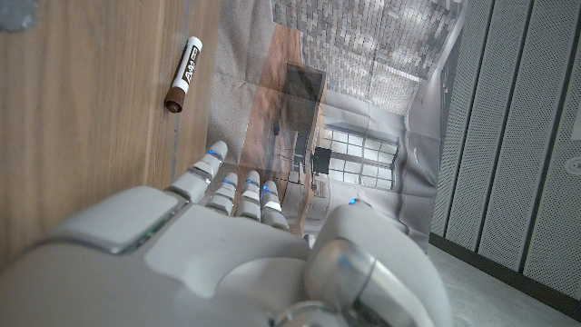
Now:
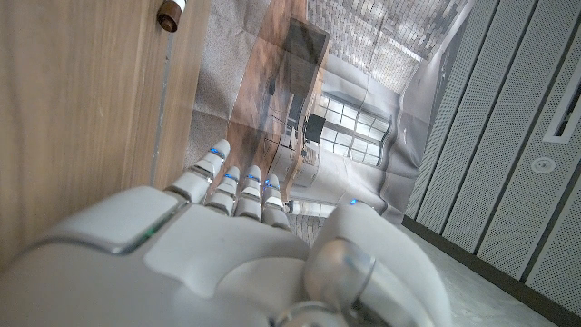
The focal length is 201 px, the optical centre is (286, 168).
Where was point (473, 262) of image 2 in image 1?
[520, 282]
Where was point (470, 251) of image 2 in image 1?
[514, 268]
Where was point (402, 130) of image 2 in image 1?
[412, 150]
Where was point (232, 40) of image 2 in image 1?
[236, 92]
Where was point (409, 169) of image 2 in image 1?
[427, 188]
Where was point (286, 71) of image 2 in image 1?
[288, 111]
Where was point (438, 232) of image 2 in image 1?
[472, 249]
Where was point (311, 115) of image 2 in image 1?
[317, 148]
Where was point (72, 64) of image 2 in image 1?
[90, 179]
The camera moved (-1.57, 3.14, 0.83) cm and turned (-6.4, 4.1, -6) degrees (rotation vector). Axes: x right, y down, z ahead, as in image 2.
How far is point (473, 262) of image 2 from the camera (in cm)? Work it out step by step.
Match in image 1: (520, 282)
Lens distortion: small, but non-square pixels can throw off triangulation
Estimated depth ≈ 114.4 cm
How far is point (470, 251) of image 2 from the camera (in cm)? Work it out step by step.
Match in image 1: (514, 268)
Lens distortion: small, but non-square pixels can throw off triangulation
Estimated depth ≈ 117.2 cm
